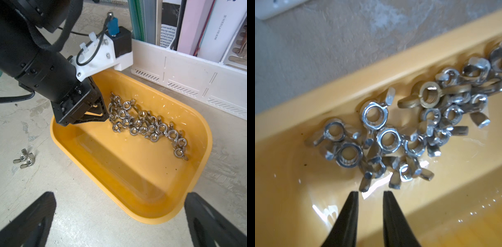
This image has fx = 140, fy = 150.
**lateral delta fingertips to the white file holder at pixel (x=202, y=89)
Roughly is fine.**
15 centimeters to the right

**How far sideways, vertically and forward or back is the storage box at pixel (x=159, y=221) from the tool tip? Roughly is fine.**
5 centimeters to the right / 8 centimeters down / 4 centimeters forward

**Quick check: fingertips to the white file holder at pixel (x=202, y=89), along the approach axis, how far? Roughly is fine.**
19 centimeters

